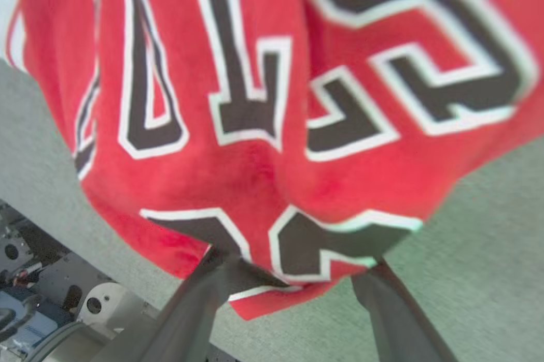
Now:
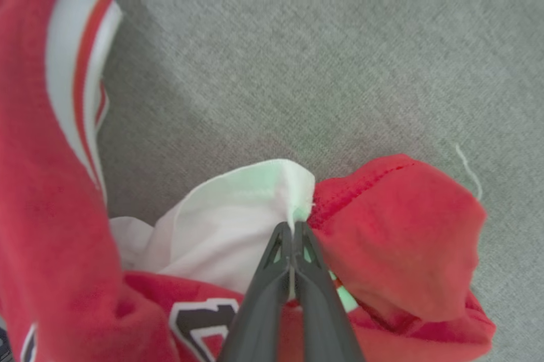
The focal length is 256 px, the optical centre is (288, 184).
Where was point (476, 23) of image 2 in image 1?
out of view
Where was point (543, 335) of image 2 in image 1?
out of view
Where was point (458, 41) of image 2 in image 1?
out of view
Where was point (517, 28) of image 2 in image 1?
out of view
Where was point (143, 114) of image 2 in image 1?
out of view
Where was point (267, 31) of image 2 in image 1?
out of view
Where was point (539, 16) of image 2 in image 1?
out of view
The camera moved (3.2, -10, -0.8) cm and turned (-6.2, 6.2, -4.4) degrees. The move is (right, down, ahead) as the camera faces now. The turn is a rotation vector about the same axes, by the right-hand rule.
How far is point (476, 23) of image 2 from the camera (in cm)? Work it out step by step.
Same point in image 1: out of view, so can't triangulate
Estimated depth ≈ 10.8 cm
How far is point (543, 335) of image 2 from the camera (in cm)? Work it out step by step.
Same point in image 1: out of view, so can't triangulate
Estimated depth ≈ 14.4 cm
